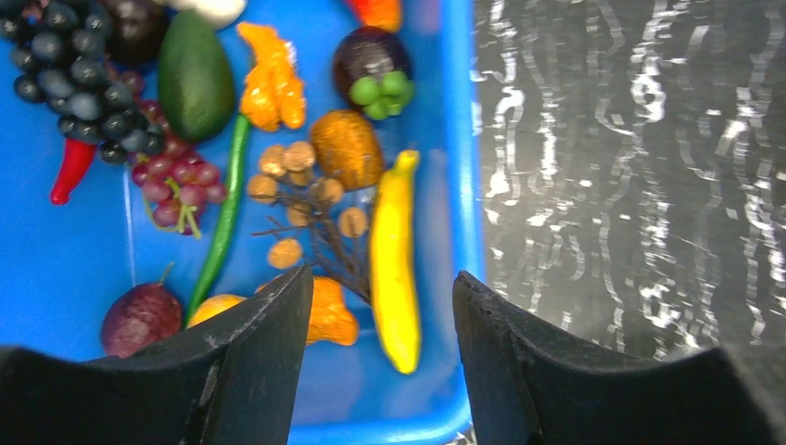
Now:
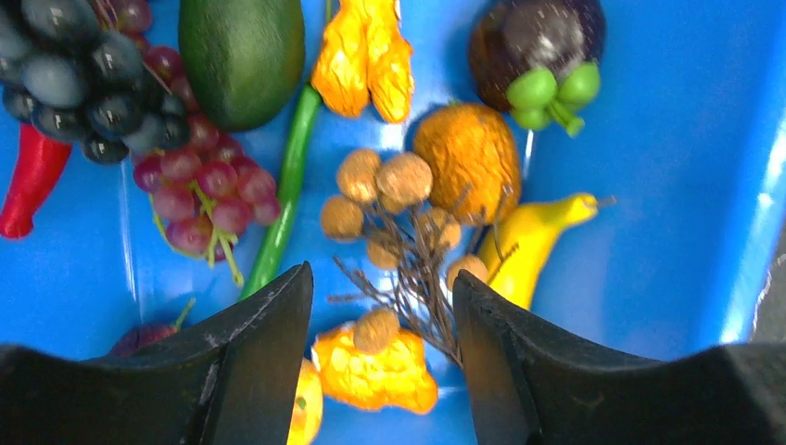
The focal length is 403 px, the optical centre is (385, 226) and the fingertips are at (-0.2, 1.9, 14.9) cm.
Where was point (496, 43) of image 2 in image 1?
[341, 70]
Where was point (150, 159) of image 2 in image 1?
[141, 165]
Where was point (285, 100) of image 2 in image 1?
[224, 122]
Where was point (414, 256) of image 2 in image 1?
[311, 208]
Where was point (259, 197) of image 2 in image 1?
[209, 181]
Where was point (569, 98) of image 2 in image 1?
[386, 92]
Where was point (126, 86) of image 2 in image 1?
[122, 109]
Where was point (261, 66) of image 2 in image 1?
[201, 96]
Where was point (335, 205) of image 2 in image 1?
[256, 178]
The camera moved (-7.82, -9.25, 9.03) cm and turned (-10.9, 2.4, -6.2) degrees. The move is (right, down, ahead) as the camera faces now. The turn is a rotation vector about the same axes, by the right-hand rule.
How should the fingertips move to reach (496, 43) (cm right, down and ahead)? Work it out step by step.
Same point in image 1: (341, 70)
Lens distortion: small
Corrected for the turn = (341, 70) rotated by (10.9, -2.4, 6.2) degrees = (342, -33)
Shift in x = 342 − 496 = -154 px
Pixels from centre = 342 − 385 = -43 px
Depth = (focal length × move right − pixels from centre × move ahead) ÷ shift = (403 × (-7.82) − (-43) × 9.03) ÷ (-154) = (-3151.46 − (-388.29)) ÷ (-154) = -2763.17 ÷ (-154) = 17.9 cm
Right of the camera = (x − centre x) × depth ÷ focal length = (496 − 385) × 17.9 ÷ 403 = 4.9 cm
Down from the camera = (y − centre y) × depth ÷ focal length = (43 − 226) × 17.9 ÷ 403 = -8.1 cm
From the fingertips = (right, down, depth) − fingertips = (4.9, -8.1, 17.9) − (-0.2, 1.9, 14.9) = (5.1, -10.0, 3.0) cm
Would closing now pinch that exact spot? no
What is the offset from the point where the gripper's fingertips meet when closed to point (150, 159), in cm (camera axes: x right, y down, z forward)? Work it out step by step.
Same point in image 1: (141, 165)
Lens distortion: small
Corrected for the turn = (141, 165) rotated by (10.9, -2.4, 6.2) degrees = (116, 51)
Shift in y = 51 − 159 = -108 px
Pixels from centre = 51 − 226 = -175 px
Depth = (focal length × move down − pixels from centre × move ahead) ÷ shift = (403 × (-9.25) − (-175) × 9.03) ÷ (-108) = (-3727.75 − (-1580.25)) ÷ (-108) = -2147.5 ÷ (-108) = 19.9 cm
Right of the camera ≈ -11.8 cm
Down from the camera ≈ -3.3 cm
From the fingertips = (right, down, depth) − fingertips = (-11.8, -3.3, 19.9) − (-0.2, 1.9, 14.9) = (-11.6, -5.2, 5.0) cm
Would closing now pinch that exact spot? no
